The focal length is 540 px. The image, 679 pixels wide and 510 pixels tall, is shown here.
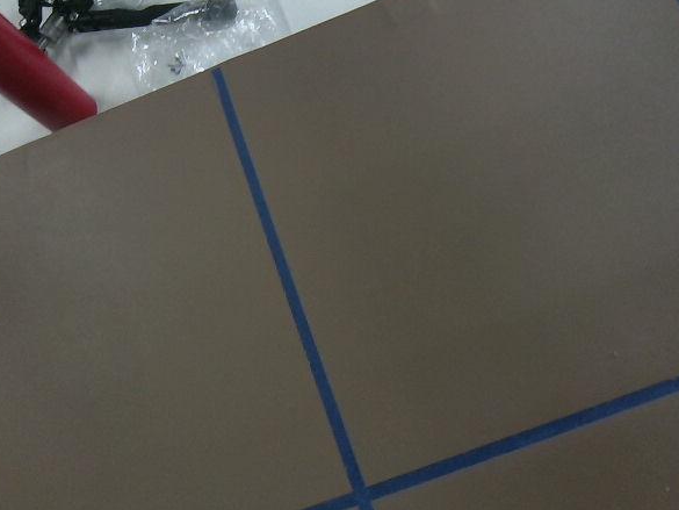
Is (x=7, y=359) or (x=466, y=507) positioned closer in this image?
(x=466, y=507)

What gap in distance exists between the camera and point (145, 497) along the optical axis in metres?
0.409

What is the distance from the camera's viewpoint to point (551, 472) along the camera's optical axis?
1.221ft

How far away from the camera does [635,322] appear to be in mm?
389

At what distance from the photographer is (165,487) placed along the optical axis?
0.409 meters

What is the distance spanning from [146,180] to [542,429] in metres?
0.382

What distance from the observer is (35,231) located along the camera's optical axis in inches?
19.14

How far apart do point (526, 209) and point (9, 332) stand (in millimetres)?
445

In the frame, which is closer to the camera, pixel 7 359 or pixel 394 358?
pixel 394 358

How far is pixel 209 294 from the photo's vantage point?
0.445 m

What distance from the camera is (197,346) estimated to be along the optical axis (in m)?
0.434

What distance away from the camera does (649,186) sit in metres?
0.414

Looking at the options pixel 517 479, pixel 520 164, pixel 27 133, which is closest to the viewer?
pixel 517 479

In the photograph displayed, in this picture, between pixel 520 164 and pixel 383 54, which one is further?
pixel 383 54

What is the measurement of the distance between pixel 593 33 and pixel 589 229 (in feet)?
0.573

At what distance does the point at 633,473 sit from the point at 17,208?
546 mm

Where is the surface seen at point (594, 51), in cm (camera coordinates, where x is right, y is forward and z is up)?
(21.3, 45.0, 17.0)

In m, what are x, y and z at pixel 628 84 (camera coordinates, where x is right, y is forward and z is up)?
(0.234, 0.438, 0.138)

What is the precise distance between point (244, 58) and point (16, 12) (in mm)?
349

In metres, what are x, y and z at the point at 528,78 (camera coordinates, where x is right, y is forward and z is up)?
(0.158, 0.453, 0.148)

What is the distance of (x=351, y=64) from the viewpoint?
48.2cm

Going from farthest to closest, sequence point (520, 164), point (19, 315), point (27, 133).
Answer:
1. point (27, 133)
2. point (19, 315)
3. point (520, 164)

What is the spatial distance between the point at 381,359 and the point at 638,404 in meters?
0.181
